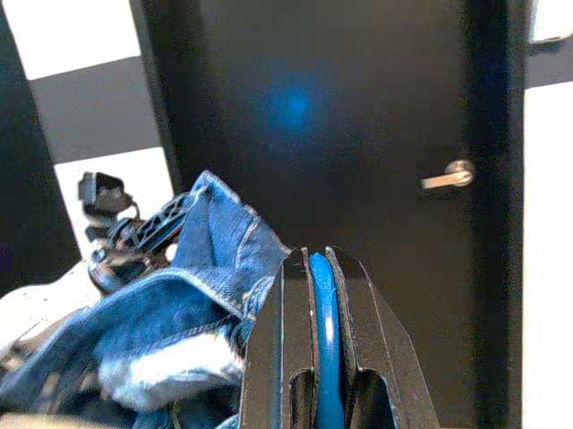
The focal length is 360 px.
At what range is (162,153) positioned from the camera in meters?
0.918

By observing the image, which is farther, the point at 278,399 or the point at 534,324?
the point at 534,324

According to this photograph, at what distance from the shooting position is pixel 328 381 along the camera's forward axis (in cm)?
6.9

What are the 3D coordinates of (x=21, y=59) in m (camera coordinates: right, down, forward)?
(-0.679, -0.384, 0.934)

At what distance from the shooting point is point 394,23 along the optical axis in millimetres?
809

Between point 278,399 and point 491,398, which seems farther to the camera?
point 491,398

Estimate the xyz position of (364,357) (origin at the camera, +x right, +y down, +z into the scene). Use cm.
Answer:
(1.5, 2.8, 6.8)

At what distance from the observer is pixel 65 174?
0.989 meters

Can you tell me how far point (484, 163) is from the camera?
0.828m

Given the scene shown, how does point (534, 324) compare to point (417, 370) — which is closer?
point (417, 370)

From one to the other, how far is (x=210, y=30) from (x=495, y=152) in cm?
71.8

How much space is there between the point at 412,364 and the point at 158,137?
3.046ft

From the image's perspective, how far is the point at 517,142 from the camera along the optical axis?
0.751 meters

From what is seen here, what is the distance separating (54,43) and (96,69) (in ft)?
0.415

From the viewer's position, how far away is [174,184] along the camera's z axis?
928 millimetres

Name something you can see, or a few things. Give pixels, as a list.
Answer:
- hanger (322,358)

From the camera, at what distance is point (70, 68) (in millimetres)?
916

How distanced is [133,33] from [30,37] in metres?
0.285
